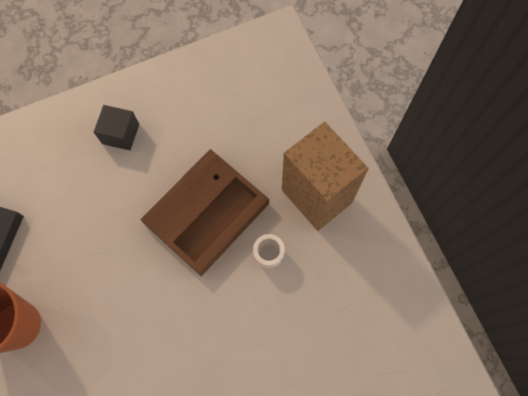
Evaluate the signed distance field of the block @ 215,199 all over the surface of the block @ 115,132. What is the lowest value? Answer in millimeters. 73mm.
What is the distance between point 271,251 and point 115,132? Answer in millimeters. 214mm.
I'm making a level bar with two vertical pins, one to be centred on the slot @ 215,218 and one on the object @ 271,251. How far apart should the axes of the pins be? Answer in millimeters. 67mm.
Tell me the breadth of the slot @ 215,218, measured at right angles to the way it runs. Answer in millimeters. 32mm.
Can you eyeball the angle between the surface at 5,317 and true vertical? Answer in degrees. 90°.
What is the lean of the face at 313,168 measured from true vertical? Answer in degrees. 90°.
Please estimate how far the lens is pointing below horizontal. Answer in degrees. 73°.
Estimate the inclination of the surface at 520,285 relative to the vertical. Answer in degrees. 0°.
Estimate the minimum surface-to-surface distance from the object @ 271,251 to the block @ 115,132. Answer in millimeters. 183mm.
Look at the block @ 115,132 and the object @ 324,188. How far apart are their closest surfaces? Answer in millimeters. 179mm.
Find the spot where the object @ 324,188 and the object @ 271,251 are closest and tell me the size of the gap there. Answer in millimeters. 41mm.
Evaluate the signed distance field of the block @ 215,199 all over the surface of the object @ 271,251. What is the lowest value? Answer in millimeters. 22mm.
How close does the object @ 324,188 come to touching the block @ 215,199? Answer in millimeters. 21mm.
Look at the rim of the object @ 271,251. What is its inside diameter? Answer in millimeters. 23mm.
